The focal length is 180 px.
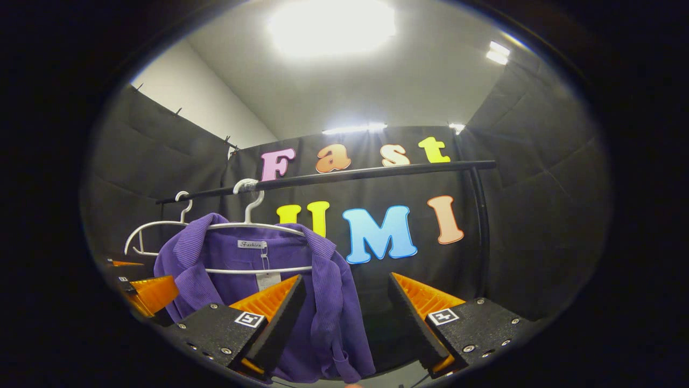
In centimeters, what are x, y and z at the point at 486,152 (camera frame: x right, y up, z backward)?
(75.2, 27.2, -66.2)

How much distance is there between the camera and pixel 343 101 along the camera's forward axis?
6.803 feet

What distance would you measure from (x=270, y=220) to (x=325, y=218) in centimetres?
33.2

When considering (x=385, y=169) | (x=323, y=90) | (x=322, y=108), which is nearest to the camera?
(x=385, y=169)

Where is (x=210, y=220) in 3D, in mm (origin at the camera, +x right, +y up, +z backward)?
(-221, -42, -215)

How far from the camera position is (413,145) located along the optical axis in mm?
1027

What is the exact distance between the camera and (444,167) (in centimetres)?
24.3

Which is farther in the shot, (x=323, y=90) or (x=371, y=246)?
(x=323, y=90)

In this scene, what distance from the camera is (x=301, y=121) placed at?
244.5 centimetres

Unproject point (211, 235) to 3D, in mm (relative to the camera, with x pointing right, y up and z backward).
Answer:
(-231, -74, -224)

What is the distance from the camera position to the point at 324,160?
41.72 inches

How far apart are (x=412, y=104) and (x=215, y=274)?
283.0cm

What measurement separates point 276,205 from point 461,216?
1032 millimetres

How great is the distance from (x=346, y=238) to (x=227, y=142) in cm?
136.4

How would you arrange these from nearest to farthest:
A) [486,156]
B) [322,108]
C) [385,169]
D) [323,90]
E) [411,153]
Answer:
[385,169] < [486,156] < [411,153] < [323,90] < [322,108]

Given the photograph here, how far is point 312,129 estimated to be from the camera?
2.683 metres

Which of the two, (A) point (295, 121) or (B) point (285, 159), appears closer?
(B) point (285, 159)

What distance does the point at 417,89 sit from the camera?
69.24 inches

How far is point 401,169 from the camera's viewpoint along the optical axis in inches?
10.00

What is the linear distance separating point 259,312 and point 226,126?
2.482 m

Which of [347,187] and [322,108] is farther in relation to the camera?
[322,108]

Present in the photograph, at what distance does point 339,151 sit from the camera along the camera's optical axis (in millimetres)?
1080

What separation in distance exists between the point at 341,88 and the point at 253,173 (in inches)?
66.73
